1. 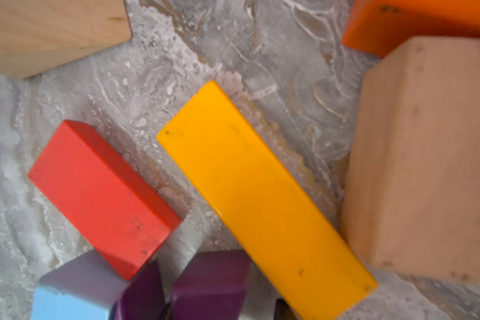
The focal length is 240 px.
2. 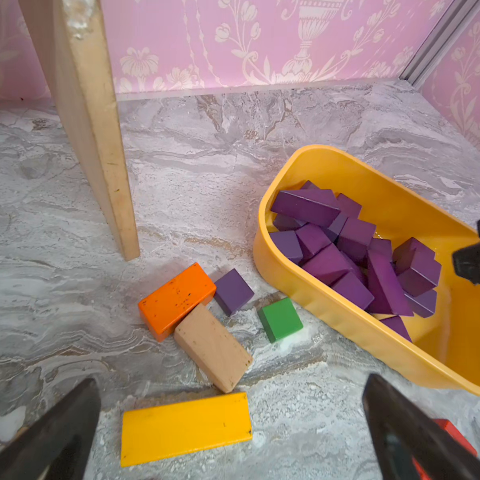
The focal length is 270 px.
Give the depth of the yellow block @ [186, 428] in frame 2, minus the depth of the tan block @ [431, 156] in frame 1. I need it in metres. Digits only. 0.13
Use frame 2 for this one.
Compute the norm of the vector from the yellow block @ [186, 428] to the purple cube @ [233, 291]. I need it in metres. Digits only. 0.10
